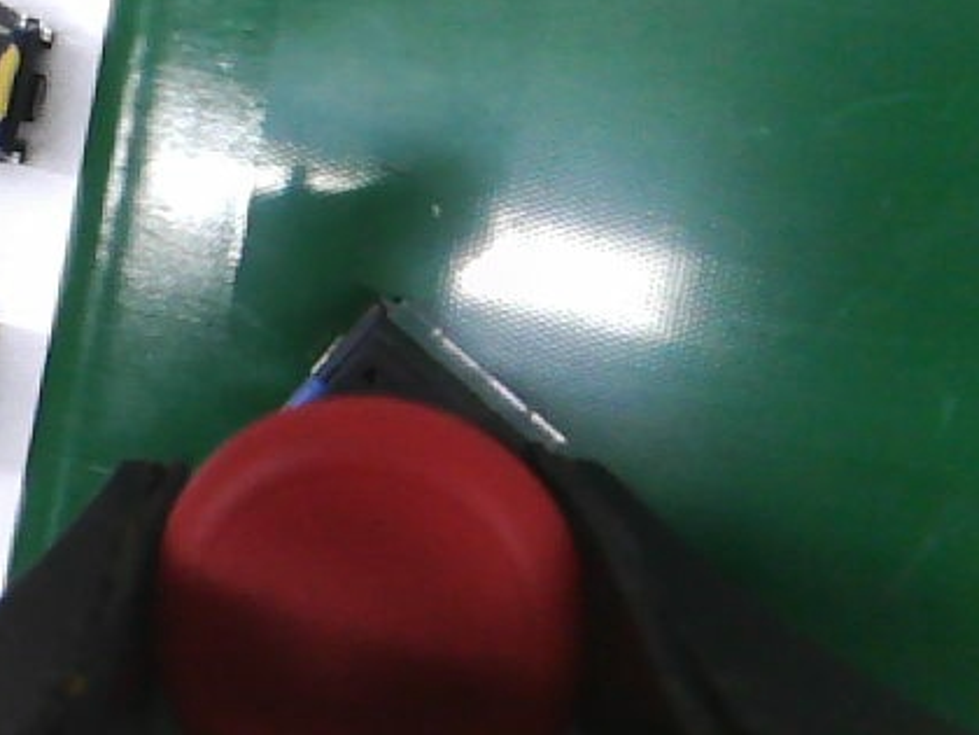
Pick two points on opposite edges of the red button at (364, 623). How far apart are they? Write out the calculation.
Physical size ≈ 3.7 cm
Endpoints: (159, 623), (579, 623)
Apparent size = 579 - 159 = 420 px
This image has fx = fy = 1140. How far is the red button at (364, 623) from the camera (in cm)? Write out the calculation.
Distance from the camera = focal length · physical size / apparent size = 1140 · 3.7 / 420 = 10.0 cm
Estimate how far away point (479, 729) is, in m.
0.10
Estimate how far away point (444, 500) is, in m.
0.10
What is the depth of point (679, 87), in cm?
17.0
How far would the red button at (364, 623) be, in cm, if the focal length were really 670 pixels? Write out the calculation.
Distance from the camera = focal length · physical size / apparent size = 670 · 3.7 / 420 = 5.9 cm
